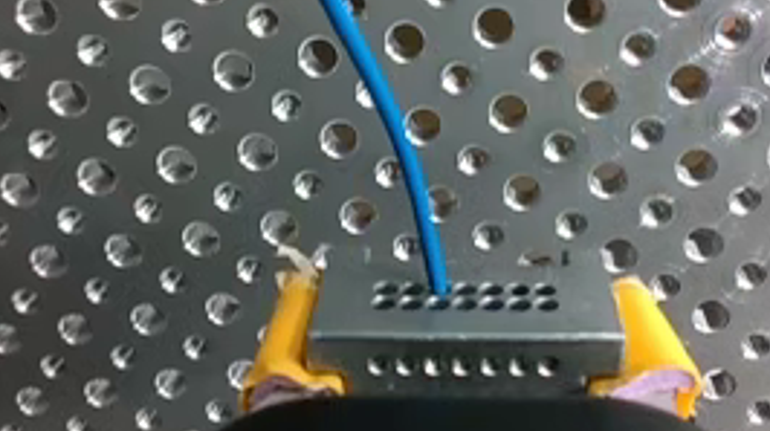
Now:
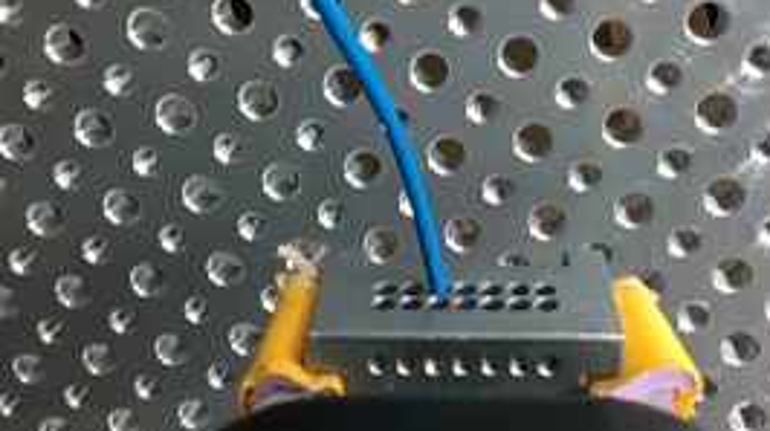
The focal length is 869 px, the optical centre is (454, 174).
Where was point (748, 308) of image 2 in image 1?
[719, 276]
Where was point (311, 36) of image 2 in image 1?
[285, 6]
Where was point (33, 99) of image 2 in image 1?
[6, 69]
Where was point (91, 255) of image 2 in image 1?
[65, 225]
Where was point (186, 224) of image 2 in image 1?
[161, 194]
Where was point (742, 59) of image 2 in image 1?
[715, 31]
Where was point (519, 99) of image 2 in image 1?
[494, 71]
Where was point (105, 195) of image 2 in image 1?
[80, 165]
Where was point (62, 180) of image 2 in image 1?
[36, 150]
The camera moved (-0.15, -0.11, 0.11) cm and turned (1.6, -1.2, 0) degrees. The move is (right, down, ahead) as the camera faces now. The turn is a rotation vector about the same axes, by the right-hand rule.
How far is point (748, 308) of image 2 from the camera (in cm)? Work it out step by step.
In image 1: (719, 276)
Lens distortion: small
Without the rotation = (719, 276) rotated by (-1.6, 1.2, 0) degrees = (740, 301)
Disparity in x = 740 - 748 = -8 px, too small to triangulate
Estimated depth: about 20.7 cm
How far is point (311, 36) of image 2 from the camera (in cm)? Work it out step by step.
In image 1: (285, 6)
Lens distortion: small
Without the rotation = (285, 6) rotated by (-1.6, 1.2, 0) degrees = (305, 32)
Disparity in x = 305 - 311 = -6 px, too small to triangulate
Estimated depth: about 19.1 cm
